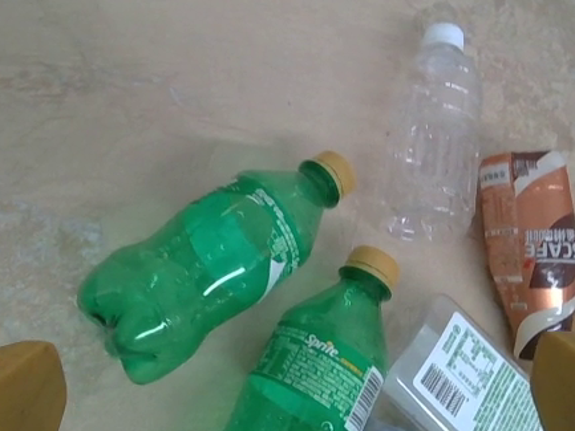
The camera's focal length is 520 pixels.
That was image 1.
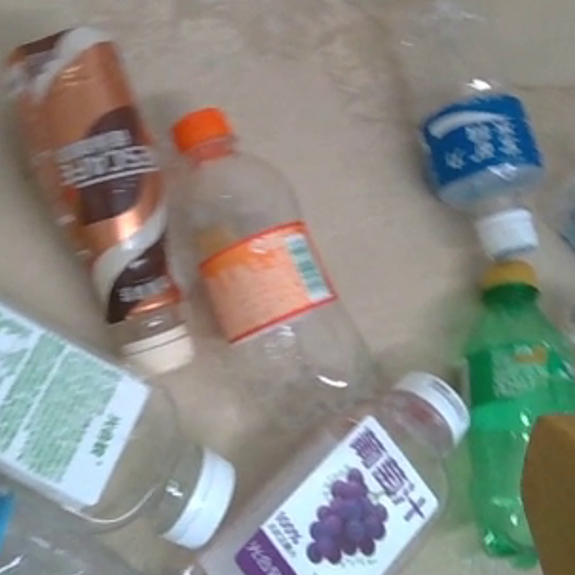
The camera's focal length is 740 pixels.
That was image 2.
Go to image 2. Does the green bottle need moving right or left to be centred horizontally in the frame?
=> Left.
